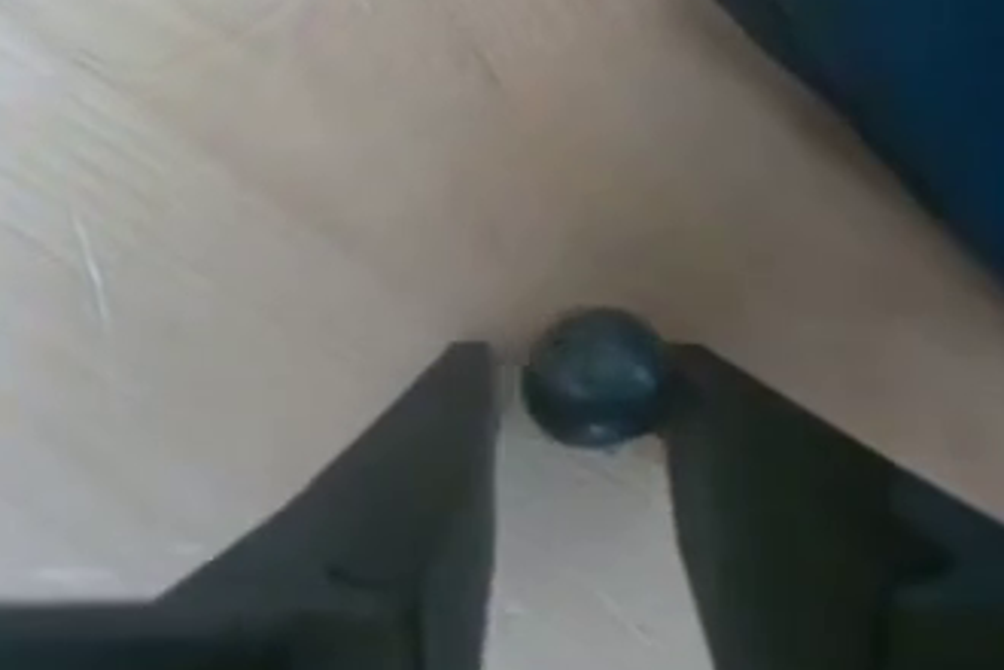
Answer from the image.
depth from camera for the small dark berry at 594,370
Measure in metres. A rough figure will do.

0.10 m, roughly.

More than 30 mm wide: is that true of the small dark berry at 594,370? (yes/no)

No.

